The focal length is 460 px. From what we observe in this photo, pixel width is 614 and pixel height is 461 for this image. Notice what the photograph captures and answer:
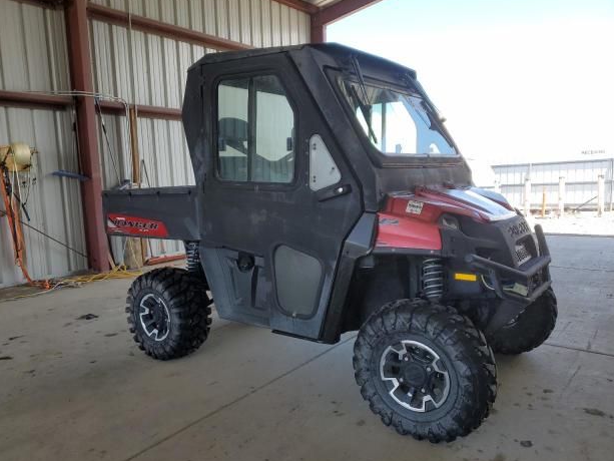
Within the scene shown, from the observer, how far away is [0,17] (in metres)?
6.03

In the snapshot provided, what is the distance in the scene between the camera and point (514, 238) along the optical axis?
252cm

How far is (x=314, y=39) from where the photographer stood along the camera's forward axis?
10.7 m

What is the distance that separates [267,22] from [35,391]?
8.60 metres

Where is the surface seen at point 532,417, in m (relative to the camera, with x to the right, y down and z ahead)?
(1.22, 1.01, 2.52)

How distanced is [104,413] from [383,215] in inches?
76.9

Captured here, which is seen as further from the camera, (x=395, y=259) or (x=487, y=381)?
(x=395, y=259)

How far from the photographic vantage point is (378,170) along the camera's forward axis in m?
2.44

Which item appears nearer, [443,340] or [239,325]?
[443,340]

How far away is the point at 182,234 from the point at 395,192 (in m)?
1.53

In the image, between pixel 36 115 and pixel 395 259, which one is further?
pixel 36 115

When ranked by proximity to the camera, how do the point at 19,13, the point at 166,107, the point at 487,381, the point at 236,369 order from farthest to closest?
the point at 166,107 > the point at 19,13 > the point at 236,369 > the point at 487,381

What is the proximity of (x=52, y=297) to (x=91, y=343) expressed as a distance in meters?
2.15

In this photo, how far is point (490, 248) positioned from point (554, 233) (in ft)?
28.8

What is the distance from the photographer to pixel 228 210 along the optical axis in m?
2.92

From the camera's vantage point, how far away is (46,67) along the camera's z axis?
21.2ft

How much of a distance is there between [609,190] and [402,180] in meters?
14.4

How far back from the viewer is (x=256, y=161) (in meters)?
2.79

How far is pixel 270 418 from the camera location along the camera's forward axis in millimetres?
2566

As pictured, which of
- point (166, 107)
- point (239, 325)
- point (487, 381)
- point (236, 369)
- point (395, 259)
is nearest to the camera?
point (487, 381)

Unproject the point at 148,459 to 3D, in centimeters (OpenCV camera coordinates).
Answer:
(-76, 110, 221)

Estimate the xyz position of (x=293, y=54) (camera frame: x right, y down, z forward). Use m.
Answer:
(-0.07, -0.98, 2.58)

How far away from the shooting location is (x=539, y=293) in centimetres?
255
